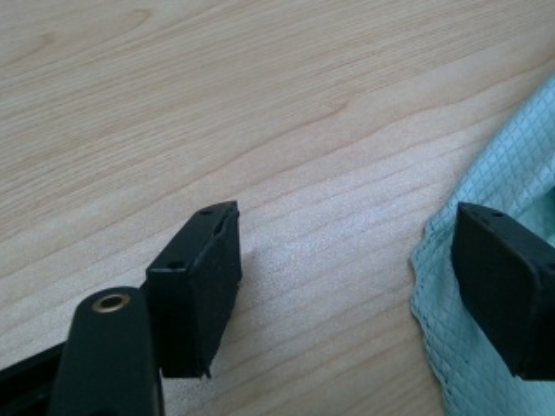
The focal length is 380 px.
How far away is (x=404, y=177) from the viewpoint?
0.400 feet

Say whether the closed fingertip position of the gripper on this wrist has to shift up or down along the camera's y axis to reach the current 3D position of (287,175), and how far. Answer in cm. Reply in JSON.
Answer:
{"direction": "up", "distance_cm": 1.8}

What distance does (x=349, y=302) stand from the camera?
0.102 metres

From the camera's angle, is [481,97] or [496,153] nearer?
[496,153]

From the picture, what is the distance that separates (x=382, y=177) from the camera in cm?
12.2

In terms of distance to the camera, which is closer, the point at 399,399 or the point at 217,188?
the point at 399,399

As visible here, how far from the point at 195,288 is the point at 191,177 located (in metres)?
0.065

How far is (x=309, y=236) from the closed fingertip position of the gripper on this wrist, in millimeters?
9

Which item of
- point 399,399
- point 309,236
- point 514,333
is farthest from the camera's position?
point 309,236

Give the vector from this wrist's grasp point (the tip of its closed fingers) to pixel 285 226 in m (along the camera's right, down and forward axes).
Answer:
(-0.017, -0.002, 0.003)

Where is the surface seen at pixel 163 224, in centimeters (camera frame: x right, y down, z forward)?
(-3.5, 0.5, 11.9)

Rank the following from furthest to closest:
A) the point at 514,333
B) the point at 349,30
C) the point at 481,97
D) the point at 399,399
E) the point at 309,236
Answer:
the point at 349,30 > the point at 481,97 > the point at 309,236 > the point at 399,399 > the point at 514,333

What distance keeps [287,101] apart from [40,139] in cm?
8.9

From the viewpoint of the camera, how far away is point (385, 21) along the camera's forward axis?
16.5cm

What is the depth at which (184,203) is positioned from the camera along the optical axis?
122 millimetres

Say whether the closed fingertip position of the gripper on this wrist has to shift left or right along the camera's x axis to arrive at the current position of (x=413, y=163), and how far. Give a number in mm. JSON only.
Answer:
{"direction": "right", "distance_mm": 27}

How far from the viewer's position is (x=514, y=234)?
7.2 cm

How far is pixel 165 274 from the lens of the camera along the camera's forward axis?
6.7 centimetres

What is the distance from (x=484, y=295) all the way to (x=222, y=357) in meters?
0.065

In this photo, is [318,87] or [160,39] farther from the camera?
[160,39]

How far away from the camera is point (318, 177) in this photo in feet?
0.407

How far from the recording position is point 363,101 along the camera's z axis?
141 mm

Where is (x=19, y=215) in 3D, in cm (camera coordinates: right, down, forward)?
(-8.0, 0.2, 12.4)

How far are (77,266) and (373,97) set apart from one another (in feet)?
0.376

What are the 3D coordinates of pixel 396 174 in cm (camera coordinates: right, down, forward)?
(4.0, -1.1, 12.3)

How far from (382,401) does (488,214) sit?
5.2 centimetres

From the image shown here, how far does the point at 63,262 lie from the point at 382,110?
0.382 ft
